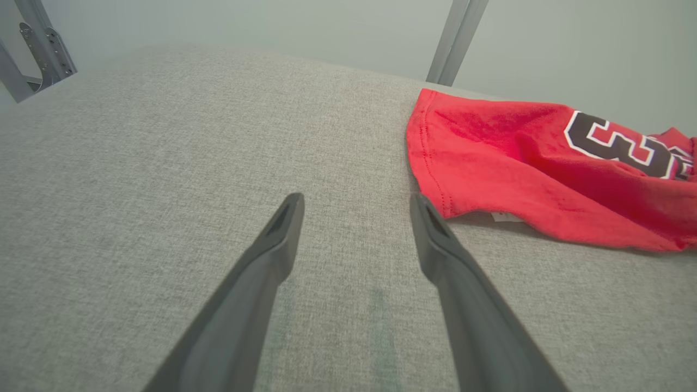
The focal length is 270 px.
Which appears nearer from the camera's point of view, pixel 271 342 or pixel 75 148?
pixel 271 342

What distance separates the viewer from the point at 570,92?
0.673 m

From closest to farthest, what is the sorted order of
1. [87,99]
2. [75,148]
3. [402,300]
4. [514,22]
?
1. [402,300]
2. [75,148]
3. [87,99]
4. [514,22]

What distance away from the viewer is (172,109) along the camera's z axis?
0.754ft

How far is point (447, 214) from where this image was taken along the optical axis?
0.176 meters

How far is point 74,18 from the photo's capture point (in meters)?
0.618

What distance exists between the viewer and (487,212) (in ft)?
0.633

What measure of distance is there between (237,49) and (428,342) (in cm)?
40.6

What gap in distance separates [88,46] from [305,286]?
3.105ft

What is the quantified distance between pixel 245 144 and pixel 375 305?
0.495ft

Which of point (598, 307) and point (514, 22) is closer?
point (598, 307)

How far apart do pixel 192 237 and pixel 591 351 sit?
0.230 meters

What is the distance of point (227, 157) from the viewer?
0.641 ft

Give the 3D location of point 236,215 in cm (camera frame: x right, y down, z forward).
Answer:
(-6.8, 1.8, 16.3)

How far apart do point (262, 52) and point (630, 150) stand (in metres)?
0.415

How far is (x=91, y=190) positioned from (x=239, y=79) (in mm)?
178

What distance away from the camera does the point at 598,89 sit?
65.9cm

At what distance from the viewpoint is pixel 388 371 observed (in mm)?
122

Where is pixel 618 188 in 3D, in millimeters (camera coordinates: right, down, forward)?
(201, 1, 189)

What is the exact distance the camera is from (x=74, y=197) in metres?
0.156

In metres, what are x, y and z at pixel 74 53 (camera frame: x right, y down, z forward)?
(-0.744, -0.361, 0.678)

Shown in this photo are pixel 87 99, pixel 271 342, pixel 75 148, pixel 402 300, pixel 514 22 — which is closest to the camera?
pixel 271 342

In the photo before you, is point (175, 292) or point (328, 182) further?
point (328, 182)
